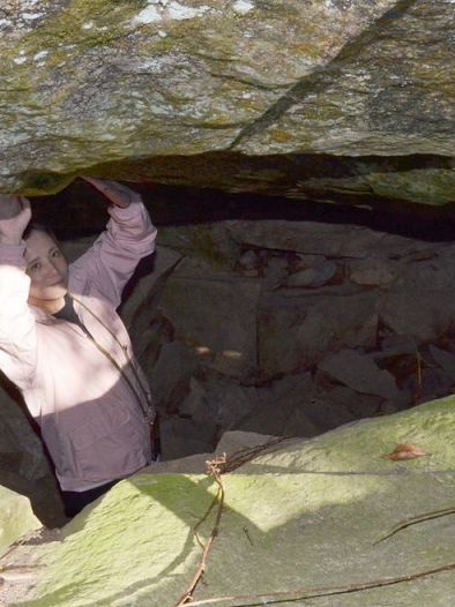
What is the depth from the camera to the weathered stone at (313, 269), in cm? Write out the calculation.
Edges: (282, 284), (336, 261)
Real size across the view ~ 32.8 cm
Size in the image = sqrt((336 - 282)**2 + (284 - 261)**2) = 59 px
Focal length ~ 970 px
Depth = focal length * real size / size in the image = 970 * 32.8 / 59 = 539.3 cm
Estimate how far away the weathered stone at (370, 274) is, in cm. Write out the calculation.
Edges: (349, 273), (396, 275)
Real size across the view ~ 25.9 cm
Size in the image = sqrt((396 - 349)**2 + (275 - 273)**2) = 47 px
Depth = focal length * real size / size in the image = 970 * 25.9 / 47 = 534.5 cm
